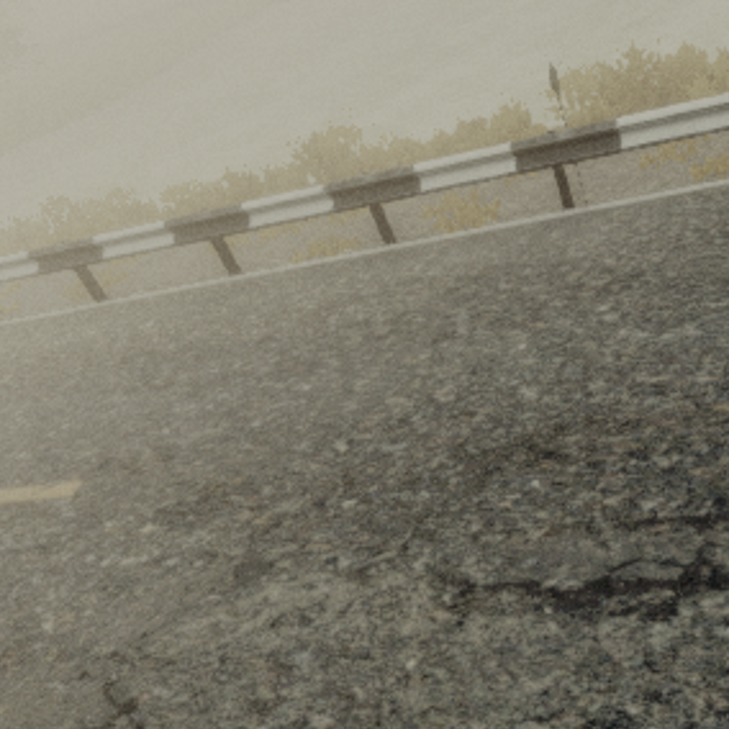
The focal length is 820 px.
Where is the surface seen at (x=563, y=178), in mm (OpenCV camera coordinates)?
(1930, -1775, 7785)

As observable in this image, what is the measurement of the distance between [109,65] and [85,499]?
30.5 m

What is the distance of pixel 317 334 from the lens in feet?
24.4

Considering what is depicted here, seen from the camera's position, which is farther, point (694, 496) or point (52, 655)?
point (52, 655)

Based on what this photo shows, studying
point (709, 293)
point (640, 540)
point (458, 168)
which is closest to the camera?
point (640, 540)

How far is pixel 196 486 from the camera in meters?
6.04

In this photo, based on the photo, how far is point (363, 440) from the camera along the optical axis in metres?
5.67

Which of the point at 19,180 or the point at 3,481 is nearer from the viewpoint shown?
the point at 3,481

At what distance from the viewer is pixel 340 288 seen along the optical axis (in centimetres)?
823

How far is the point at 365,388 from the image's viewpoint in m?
6.26

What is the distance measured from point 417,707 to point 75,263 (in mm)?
8017

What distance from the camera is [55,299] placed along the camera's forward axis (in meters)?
12.2

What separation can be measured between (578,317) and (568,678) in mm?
3110

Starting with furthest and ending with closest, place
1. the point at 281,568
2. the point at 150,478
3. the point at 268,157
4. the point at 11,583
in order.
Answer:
the point at 268,157 → the point at 150,478 → the point at 11,583 → the point at 281,568

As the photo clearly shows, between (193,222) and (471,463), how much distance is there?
547cm

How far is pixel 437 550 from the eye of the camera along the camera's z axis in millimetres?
4453

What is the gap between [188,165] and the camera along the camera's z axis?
19082 millimetres

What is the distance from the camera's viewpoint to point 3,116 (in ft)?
106

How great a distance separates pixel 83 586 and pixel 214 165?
1389 centimetres

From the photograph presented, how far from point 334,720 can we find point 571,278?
400cm
